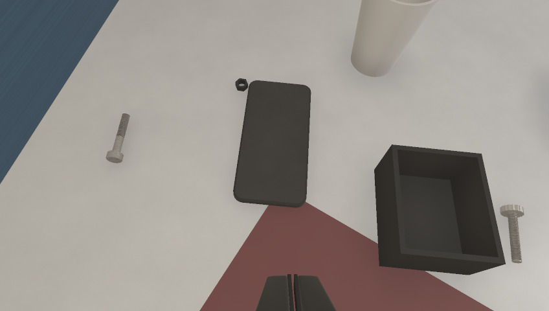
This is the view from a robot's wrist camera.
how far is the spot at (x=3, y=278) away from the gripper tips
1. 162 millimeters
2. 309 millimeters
2.

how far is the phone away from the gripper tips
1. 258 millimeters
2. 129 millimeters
1.

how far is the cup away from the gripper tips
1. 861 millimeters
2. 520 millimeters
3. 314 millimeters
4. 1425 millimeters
3.

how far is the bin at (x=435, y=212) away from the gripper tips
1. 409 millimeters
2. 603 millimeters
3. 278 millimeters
3.

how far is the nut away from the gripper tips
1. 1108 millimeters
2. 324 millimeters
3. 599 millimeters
2.

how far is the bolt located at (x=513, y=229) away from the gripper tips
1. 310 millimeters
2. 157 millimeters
1.

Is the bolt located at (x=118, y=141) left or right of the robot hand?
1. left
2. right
1.

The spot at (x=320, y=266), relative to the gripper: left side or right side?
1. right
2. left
1.

